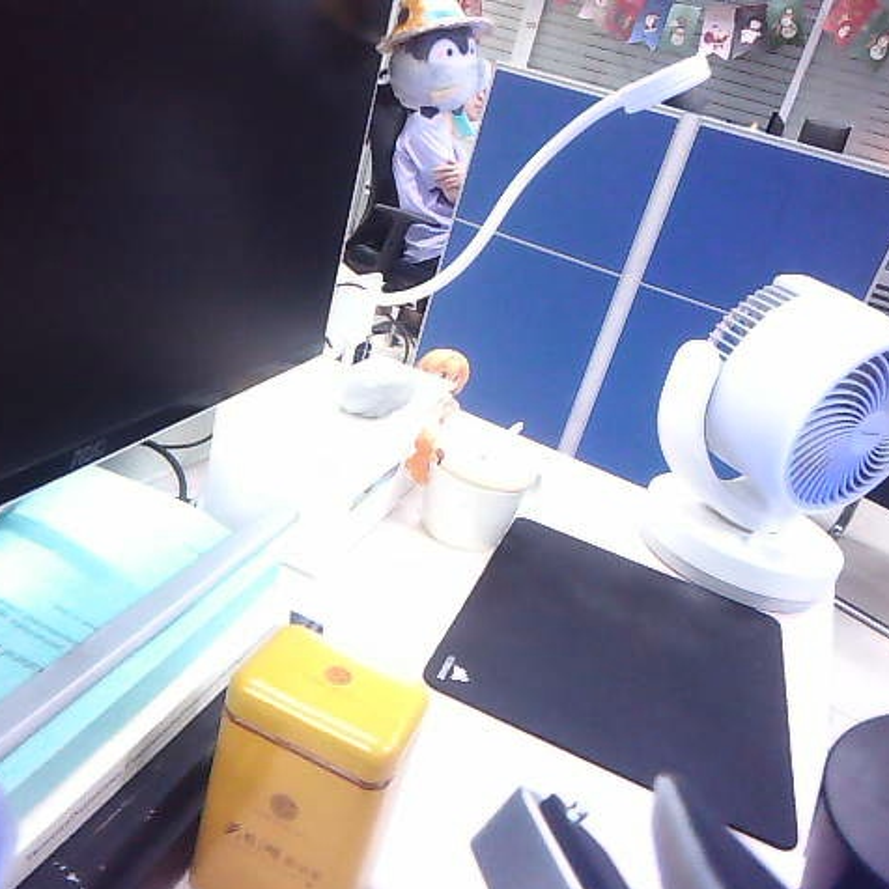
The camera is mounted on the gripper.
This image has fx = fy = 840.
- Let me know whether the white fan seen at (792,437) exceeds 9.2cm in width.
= Yes.
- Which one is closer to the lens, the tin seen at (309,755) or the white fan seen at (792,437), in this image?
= tin
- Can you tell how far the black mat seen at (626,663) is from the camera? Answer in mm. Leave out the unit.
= 696
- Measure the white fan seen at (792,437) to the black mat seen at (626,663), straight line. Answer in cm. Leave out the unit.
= 25.4
